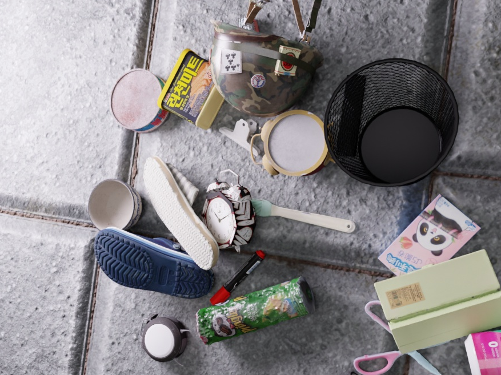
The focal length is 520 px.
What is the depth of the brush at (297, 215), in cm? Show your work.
Opposite edges: (253, 206), (355, 225)
Physical span parallel to the image plane: about 19.8 cm
Span in the image = sqrt((355 - 253)^2 + (225 - 206)^2) = 104 px
Depth = focal length * physical span / span in the image = 520 * 19.8 / 104 = 99.0 cm
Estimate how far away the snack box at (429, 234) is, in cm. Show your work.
Opposite edges: (460, 210), (396, 275)
Physical span parallel to the image plane: about 15.6 cm
Span in the image = sqrt((460 - 396)^2 + (275 - 210)^2) = 91 px
Depth = focal length * physical span / span in the image = 520 * 15.6 / 91 = 89.1 cm
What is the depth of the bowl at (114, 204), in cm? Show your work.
Opposite edges: (87, 205), (142, 205)
Physical span parallel to the image plane: about 11.6 cm
Span in the image = 142 - 87 = 55 px
Depth = focal length * physical span / span in the image = 520 * 11.6 / 55 = 109.7 cm
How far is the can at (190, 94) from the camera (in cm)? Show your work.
Opposite edges: (207, 60), (179, 116)
Physical span parallel to the image plane: about 12.7 cm
Span in the image = sqrt((207 - 179)^2 + (116 - 60)^2) = 63 px
Depth = focal length * physical span / span in the image = 520 * 12.7 / 63 = 104.8 cm
